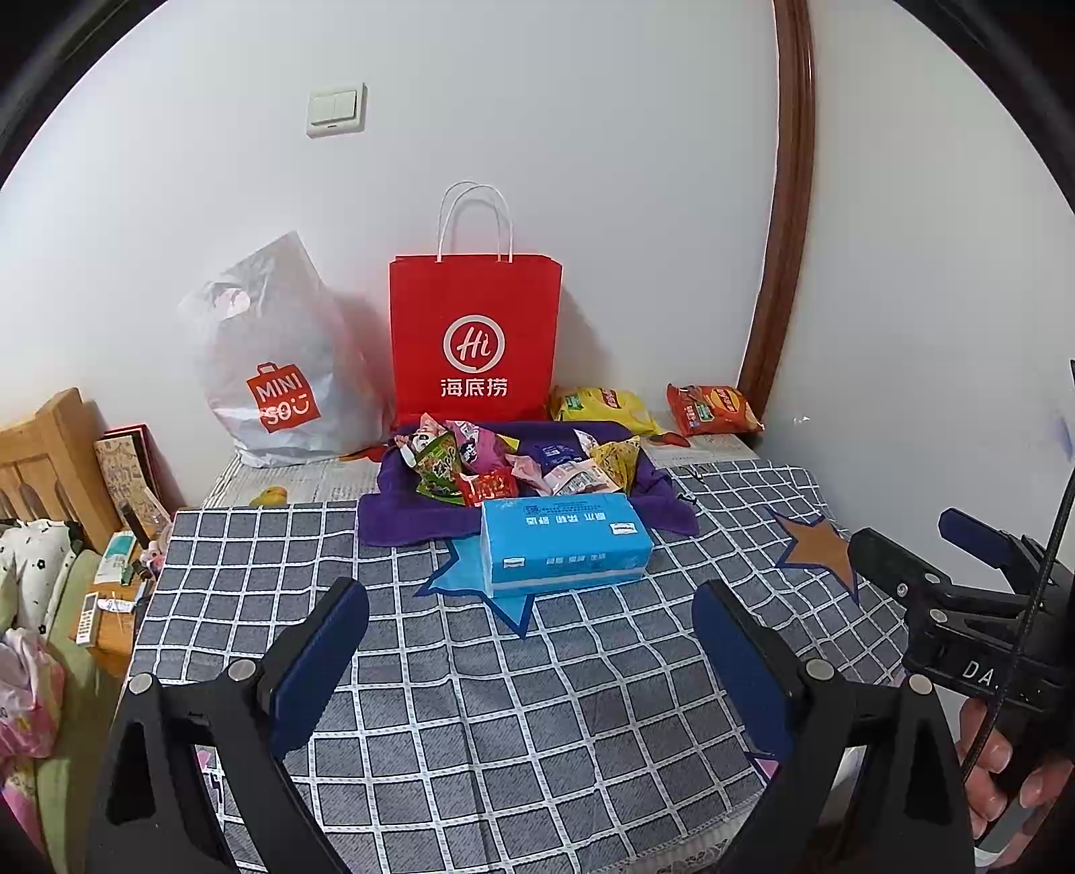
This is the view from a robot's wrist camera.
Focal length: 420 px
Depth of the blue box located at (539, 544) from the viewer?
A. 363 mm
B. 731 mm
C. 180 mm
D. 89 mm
A
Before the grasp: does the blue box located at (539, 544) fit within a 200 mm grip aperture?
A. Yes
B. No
A
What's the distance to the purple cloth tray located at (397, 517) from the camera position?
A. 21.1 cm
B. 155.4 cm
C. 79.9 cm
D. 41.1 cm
D
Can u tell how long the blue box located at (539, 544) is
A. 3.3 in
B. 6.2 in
B
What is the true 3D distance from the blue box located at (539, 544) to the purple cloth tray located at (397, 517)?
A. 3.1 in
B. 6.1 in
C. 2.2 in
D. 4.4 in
B
